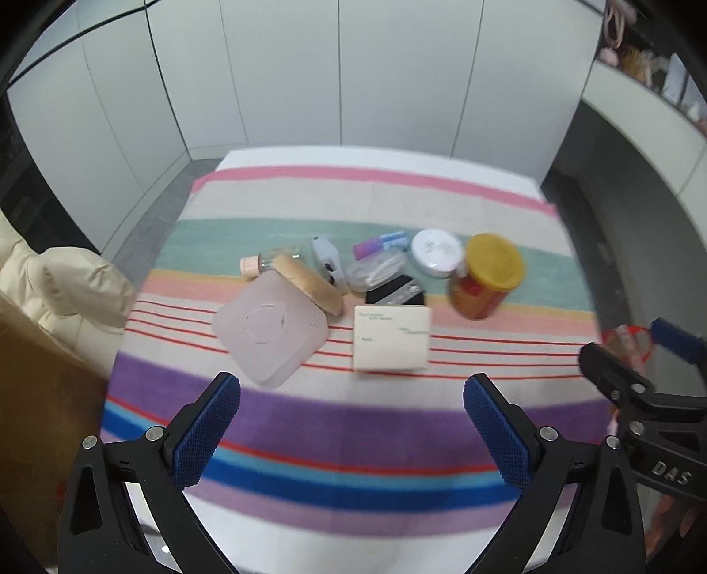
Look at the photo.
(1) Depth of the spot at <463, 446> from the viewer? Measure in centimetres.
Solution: 18.3 cm
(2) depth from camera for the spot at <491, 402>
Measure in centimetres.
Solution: 8.2 cm
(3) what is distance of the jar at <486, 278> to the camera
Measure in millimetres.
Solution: 191 mm
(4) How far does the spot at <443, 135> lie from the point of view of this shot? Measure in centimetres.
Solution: 88.2 cm
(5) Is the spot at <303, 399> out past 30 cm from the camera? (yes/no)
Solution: no
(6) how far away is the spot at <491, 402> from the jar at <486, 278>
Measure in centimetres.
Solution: 13.3 cm
